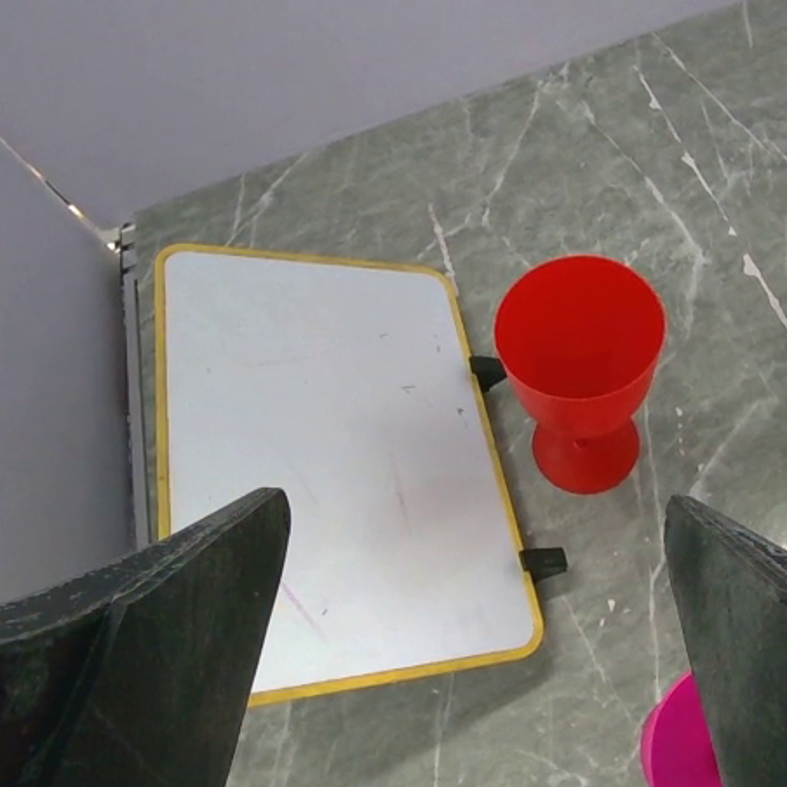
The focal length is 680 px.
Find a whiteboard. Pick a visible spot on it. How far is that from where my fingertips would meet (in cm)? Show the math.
Where the fingertips would meet: pixel (486, 508), depth ≈ 14.9 cm
Whiteboard: pixel (314, 378), depth ≈ 44.2 cm
Forward = object depth − fingertip depth = 44.2 − 14.9 = 29.3 cm
Right of the fingertips ≈ -10.9 cm
Down from the fingertips ≈ -4.7 cm
Total distance = √(forward² + right² + down²) = √(29.3² + (-10.9)² + (-4.7)²) = 31.6 cm
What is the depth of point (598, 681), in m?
0.422
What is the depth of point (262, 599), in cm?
13.3
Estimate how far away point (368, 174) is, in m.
0.631
